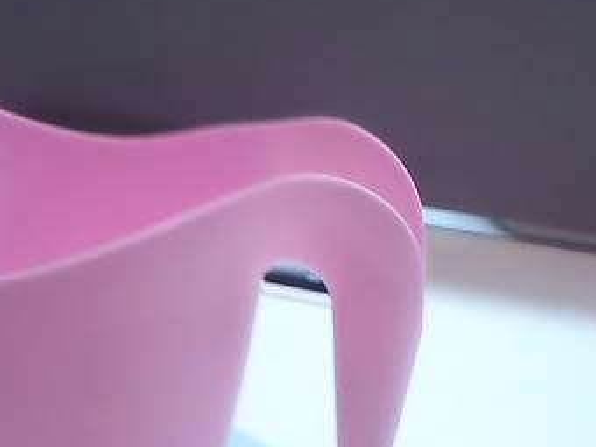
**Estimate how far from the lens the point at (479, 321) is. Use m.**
Measured from the camera, the point at (479, 321) is 0.571 metres away.

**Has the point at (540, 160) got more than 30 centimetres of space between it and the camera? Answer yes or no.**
Yes

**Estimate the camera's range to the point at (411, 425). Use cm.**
The point at (411, 425) lies at roughly 47.1 centimetres from the camera.

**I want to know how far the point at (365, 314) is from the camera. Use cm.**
The camera is separated from the point at (365, 314) by 26.5 centimetres.

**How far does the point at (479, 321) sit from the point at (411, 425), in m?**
The direct distance between the point at (411, 425) and the point at (479, 321) works out to 0.128 metres.

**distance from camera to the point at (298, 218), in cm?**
The distance between the lens and the point at (298, 218) is 24.8 centimetres.

